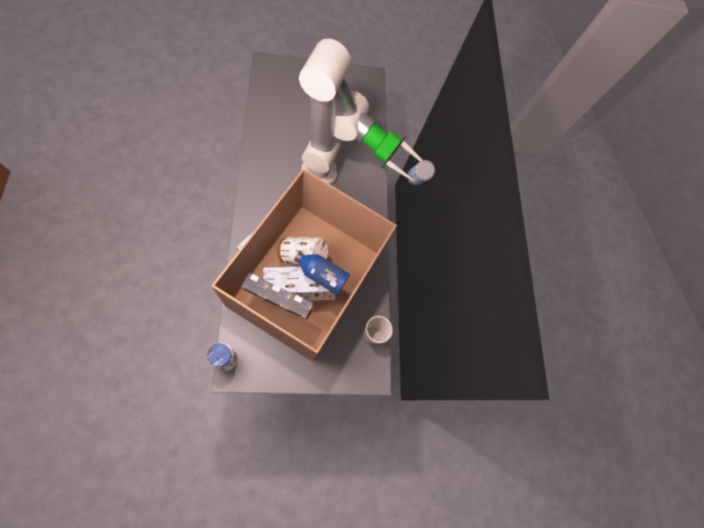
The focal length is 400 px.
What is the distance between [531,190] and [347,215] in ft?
5.909

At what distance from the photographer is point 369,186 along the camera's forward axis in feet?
4.437

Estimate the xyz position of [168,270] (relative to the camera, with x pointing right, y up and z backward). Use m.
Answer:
(-0.936, -0.034, -2.019)

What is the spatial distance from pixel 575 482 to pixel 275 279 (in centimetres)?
190.9

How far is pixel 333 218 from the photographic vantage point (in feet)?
4.051

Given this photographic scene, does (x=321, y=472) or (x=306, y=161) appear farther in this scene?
(x=321, y=472)

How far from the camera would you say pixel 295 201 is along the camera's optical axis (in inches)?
46.56

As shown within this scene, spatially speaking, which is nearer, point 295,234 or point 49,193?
point 295,234

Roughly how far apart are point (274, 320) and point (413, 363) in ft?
2.872

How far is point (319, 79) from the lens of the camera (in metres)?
0.887

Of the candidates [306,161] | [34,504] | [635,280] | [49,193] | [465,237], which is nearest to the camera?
[306,161]

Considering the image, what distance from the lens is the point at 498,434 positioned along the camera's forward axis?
1992mm

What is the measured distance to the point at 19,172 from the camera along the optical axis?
2073mm

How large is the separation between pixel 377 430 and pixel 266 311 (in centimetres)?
107.4

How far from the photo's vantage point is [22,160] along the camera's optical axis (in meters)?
2.095

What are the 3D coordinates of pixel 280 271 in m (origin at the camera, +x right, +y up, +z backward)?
(-0.195, -0.020, -1.077)

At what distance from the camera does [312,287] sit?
1063 millimetres
